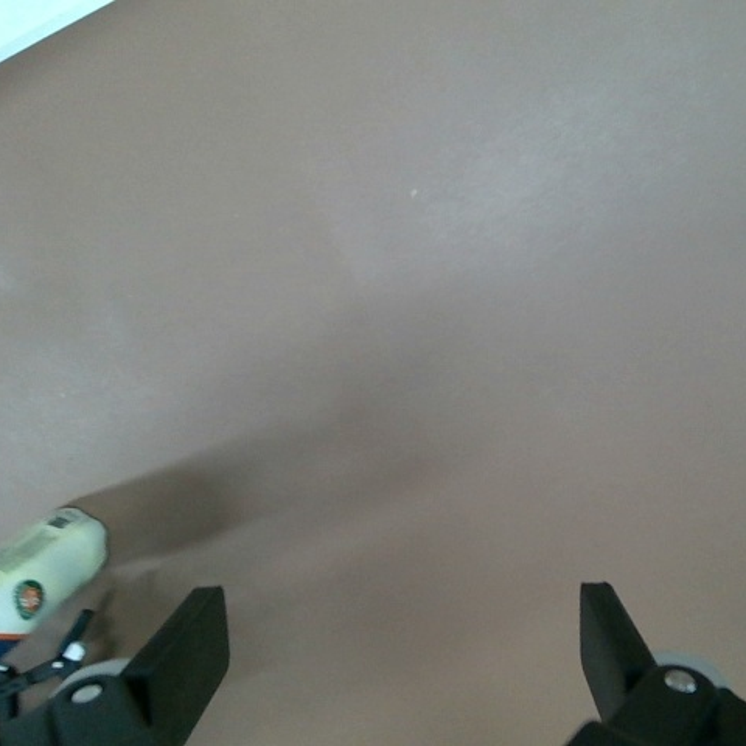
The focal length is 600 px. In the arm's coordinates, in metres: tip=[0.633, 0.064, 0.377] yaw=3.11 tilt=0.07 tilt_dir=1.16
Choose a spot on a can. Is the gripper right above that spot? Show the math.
Can: at (13, 586)
Spot straight below the gripper: (437, 367)
Gap right in the image ≈ -0.309 m
Gap up in the image ≈ -0.139 m
Image right, in the arm's axes = (cos(yaw), sin(yaw)) = (cos(3.11), sin(3.11)) = (-1.000, 0.032)
Image up, in the arm's axes = (-sin(yaw), cos(yaw)) = (-0.032, -1.000)
Move = gap right * image right + gap up * image up = -0.309 * (-1.000, 0.032) + (-0.139) * (-0.032, -1.000) = (0.313, 0.129) m
New position = tip + move = (0.633, 0.064) + (0.313, 0.129) = (0.946, 0.193) m
Distance to move = sqrt(0.313^2 + 0.129^2) = 0.339 m
Lined up (within 0.02 m)? 0.339 >= 0.02, so no
